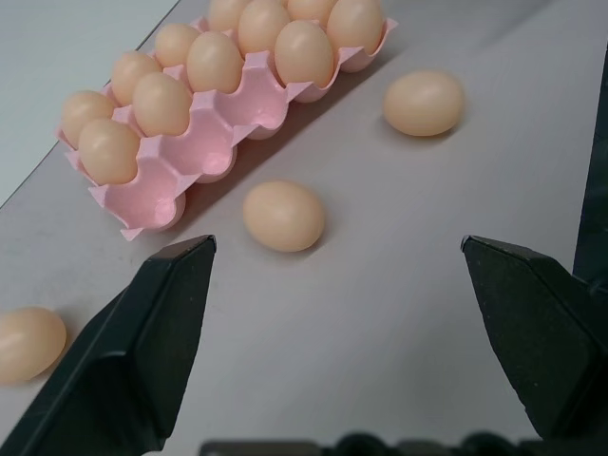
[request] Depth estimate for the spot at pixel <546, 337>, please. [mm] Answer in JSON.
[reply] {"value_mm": 69}
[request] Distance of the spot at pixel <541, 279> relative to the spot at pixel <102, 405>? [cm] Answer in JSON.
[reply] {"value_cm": 8.0}
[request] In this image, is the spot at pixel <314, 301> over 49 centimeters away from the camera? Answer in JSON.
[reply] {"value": false}
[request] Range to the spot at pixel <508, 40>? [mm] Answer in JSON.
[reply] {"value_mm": 256}
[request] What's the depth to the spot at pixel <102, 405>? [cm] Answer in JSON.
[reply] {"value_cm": 5.8}
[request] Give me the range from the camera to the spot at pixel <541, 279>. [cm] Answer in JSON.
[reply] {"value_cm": 7.1}
